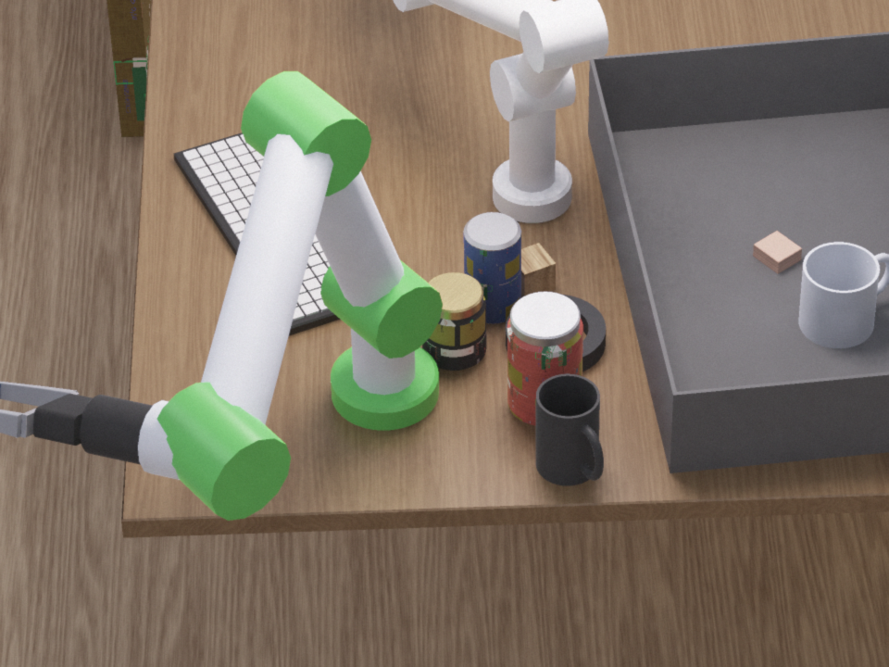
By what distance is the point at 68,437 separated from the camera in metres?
3.111

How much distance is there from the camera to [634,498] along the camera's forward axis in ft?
11.608

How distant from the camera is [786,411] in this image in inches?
138.69

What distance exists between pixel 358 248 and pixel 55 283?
4.658 ft

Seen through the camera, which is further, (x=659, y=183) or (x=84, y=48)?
(x=84, y=48)

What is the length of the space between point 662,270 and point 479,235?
257 mm

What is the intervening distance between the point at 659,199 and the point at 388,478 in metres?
0.568

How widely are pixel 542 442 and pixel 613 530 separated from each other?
0.874 metres

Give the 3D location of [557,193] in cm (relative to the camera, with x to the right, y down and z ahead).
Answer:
(13.6, -16.9, 386.8)

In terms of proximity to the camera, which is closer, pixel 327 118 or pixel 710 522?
pixel 327 118

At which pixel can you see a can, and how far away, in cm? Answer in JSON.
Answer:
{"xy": [494, 261], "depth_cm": 367.9}

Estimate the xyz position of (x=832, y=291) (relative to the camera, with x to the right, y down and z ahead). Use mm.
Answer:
(440, -48, 3649)

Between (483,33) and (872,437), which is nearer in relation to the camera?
(872,437)

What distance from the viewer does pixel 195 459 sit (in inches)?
119.71

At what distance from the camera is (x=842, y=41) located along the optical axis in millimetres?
3947

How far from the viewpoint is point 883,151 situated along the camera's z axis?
156.15 inches

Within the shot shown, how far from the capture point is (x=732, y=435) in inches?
139.29

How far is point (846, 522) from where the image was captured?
4385 millimetres
